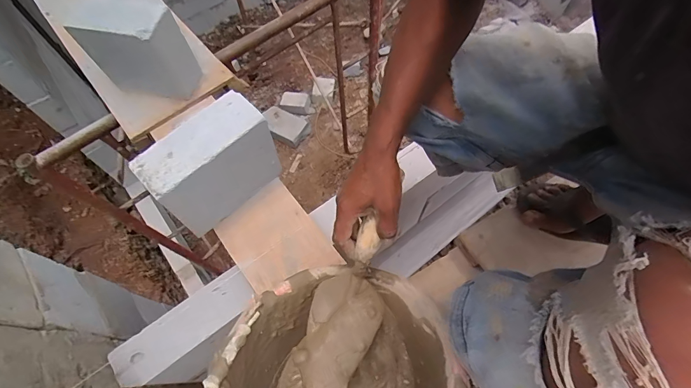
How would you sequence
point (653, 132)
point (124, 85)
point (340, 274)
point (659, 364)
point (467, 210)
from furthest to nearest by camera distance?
point (467, 210) → point (124, 85) → point (340, 274) → point (653, 132) → point (659, 364)

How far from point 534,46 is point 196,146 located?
1.847 ft

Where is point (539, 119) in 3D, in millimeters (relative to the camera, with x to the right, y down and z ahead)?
(225, -86, 419)

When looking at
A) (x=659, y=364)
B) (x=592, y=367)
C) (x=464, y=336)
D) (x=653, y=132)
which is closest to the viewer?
(x=659, y=364)

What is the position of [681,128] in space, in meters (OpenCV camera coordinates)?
(0.221, -0.043, 0.238)

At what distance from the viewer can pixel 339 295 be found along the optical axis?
495mm

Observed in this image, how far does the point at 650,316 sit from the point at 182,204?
678 millimetres

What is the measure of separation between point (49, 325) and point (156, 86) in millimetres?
708

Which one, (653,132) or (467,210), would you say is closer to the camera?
(653,132)

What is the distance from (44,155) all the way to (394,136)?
111.3 centimetres

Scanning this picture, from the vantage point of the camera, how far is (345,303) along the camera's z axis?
486 millimetres

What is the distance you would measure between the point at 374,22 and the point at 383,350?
1300 millimetres

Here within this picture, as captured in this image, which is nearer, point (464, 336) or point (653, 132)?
point (653, 132)

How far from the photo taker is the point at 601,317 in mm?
191

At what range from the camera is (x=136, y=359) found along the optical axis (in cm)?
75.0

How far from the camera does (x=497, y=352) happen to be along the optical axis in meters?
0.312

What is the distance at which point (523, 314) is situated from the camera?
0.900ft

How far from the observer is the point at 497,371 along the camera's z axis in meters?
0.311

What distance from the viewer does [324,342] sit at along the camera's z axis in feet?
1.501

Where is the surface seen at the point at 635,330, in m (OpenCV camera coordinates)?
(0.142, 0.067, 0.177)

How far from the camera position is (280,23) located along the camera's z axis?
1.211m

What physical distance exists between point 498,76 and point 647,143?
7.83 inches

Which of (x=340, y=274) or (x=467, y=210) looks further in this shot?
(x=467, y=210)
